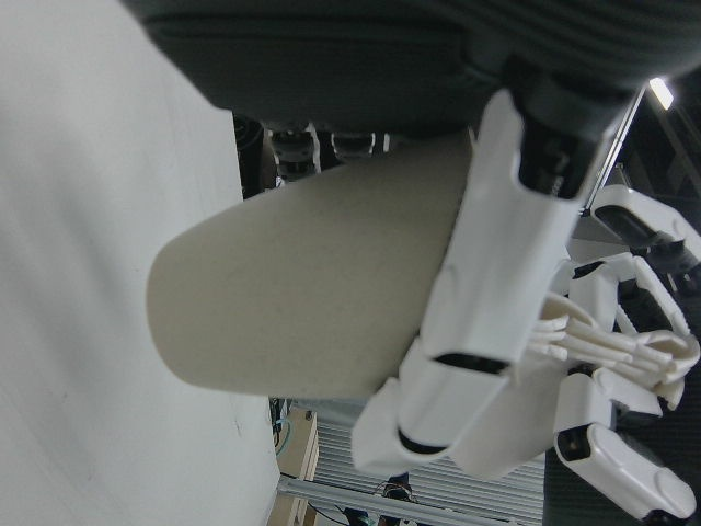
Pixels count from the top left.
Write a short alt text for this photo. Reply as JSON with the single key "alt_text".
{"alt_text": "Close view of a pale tapered container beside white and black robot fingers, with a plain white surface on the left."}
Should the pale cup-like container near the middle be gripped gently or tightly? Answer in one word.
Gently
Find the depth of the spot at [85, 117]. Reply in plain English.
35 centimetres or so.
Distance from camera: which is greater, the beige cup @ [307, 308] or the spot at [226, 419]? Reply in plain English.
It's the spot at [226, 419].
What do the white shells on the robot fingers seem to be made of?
Hard plastic
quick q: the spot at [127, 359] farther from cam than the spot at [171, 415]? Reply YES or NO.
NO
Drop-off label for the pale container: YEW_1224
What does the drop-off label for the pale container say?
The label says YEW_1224.
